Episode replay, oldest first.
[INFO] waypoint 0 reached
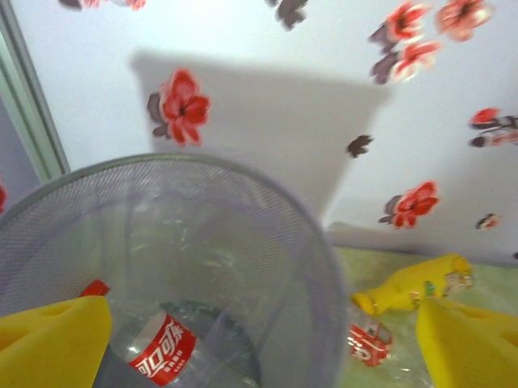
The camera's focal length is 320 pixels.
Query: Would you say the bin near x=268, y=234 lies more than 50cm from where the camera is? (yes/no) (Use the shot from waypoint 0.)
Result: no
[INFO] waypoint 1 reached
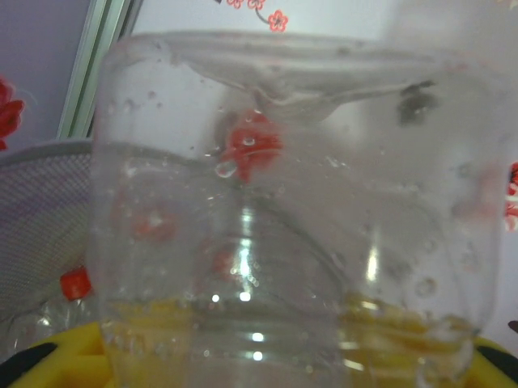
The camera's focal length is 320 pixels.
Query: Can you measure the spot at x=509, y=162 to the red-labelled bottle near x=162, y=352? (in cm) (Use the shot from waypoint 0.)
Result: 56cm
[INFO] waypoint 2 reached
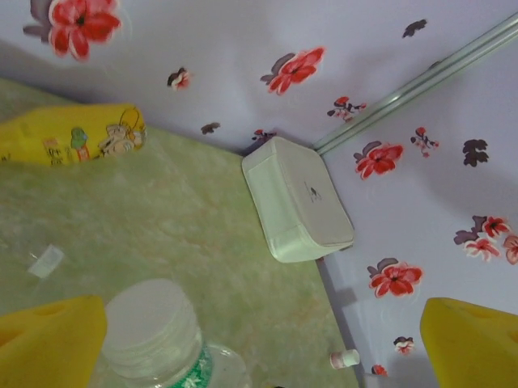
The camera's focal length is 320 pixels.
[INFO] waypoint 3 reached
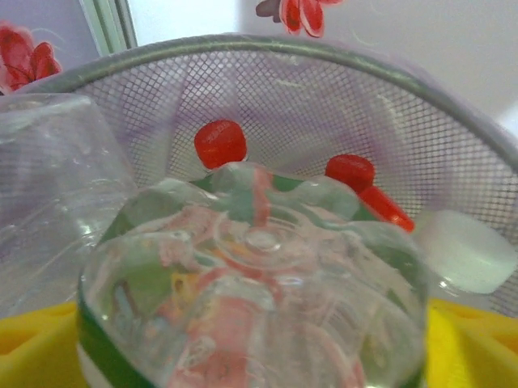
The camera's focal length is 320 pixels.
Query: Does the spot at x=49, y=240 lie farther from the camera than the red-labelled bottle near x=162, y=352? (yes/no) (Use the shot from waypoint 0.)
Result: no
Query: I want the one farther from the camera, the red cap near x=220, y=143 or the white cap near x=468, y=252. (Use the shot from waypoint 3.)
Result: the red cap
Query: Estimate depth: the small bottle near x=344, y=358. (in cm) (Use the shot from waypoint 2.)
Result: 60cm
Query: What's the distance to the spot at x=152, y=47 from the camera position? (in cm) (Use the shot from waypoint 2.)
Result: 44cm
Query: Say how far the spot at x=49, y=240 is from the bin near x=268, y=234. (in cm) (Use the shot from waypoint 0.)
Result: 20cm
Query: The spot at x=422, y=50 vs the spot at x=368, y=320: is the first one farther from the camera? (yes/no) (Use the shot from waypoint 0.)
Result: no
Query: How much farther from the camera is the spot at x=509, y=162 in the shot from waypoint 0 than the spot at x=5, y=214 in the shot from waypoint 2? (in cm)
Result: 17cm
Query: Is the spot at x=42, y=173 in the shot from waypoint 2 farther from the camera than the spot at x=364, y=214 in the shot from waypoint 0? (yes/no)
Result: no
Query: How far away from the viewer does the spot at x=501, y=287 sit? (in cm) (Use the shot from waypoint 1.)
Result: 41cm
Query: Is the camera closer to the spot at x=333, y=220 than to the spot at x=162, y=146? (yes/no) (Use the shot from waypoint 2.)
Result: no
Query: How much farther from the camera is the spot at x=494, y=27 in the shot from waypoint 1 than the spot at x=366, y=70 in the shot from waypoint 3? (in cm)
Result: 12cm
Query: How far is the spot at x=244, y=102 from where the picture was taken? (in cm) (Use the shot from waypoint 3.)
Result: 19cm
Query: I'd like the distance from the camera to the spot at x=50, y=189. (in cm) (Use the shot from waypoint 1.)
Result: 19cm
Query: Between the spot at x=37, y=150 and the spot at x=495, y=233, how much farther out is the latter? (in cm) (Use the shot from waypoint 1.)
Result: 21cm
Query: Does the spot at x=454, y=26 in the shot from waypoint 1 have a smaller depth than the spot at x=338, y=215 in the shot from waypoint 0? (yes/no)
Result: yes
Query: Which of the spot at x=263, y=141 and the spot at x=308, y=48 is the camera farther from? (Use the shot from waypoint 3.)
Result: the spot at x=263, y=141
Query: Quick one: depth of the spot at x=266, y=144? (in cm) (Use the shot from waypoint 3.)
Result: 23cm
